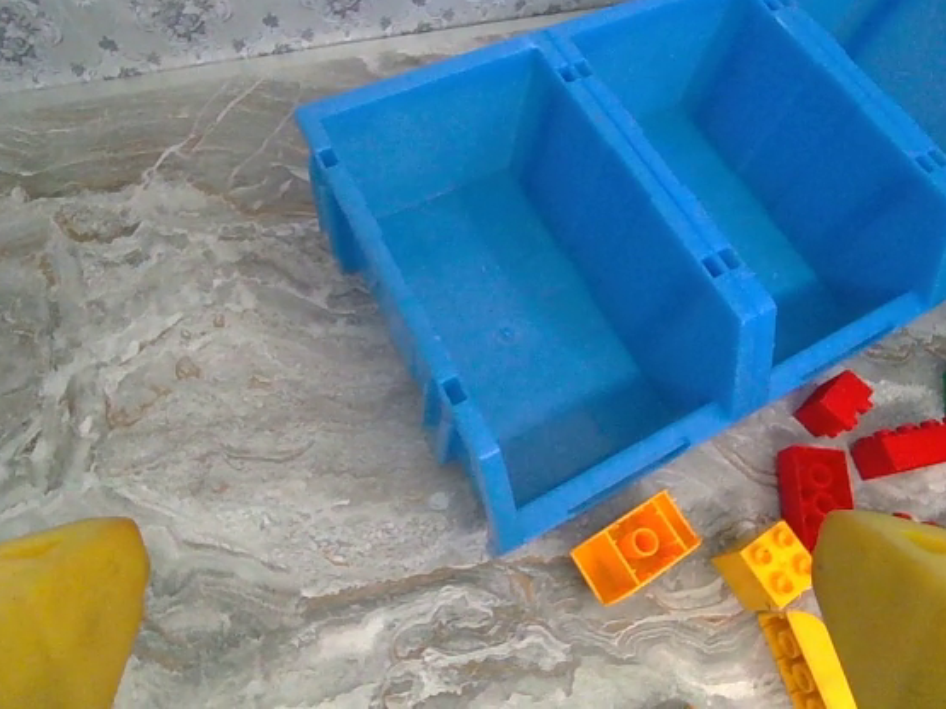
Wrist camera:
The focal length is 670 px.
Q1. Should the camera pan left to bring the square yellow brick at column 767, row 573 to the centre of the shot?
A: no B: yes
A1. A

Q2. With x growing to the right, is centre_x minus the blue bin at column 622, row 222's x less than zero?
A: yes B: no
A2. A

